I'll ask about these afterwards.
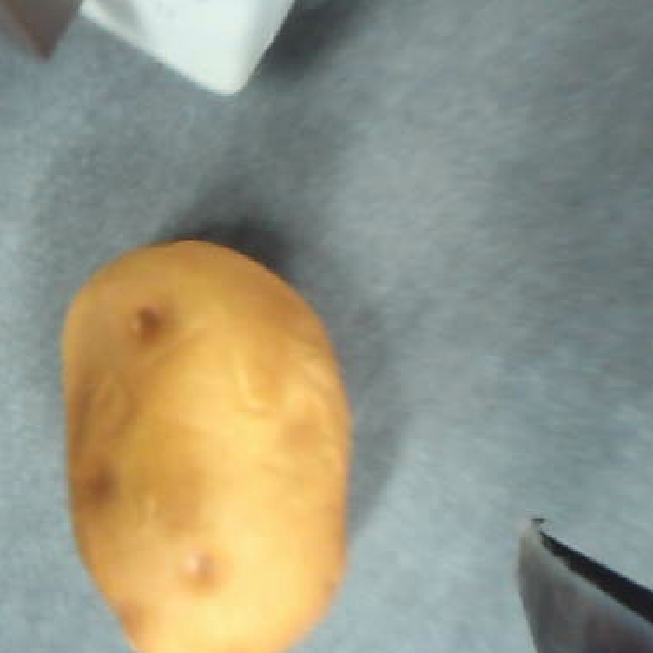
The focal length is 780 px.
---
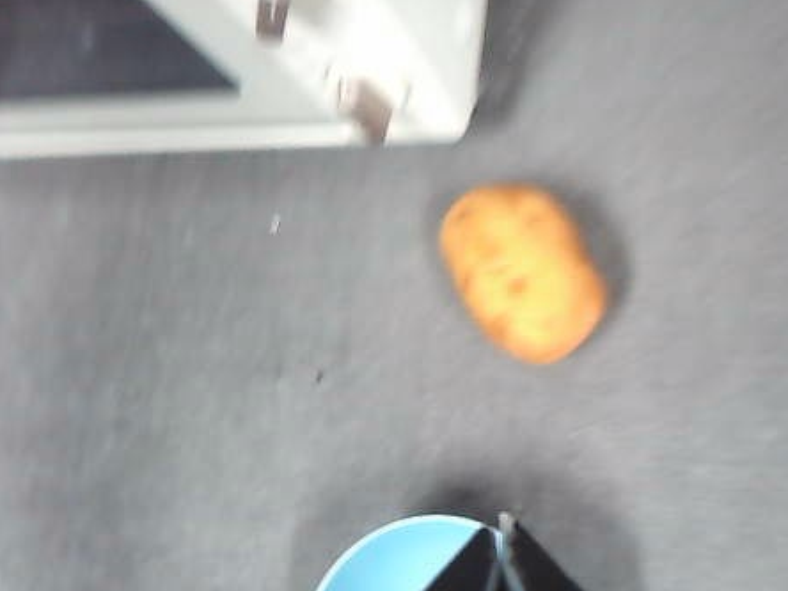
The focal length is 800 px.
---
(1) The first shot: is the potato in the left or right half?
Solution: left
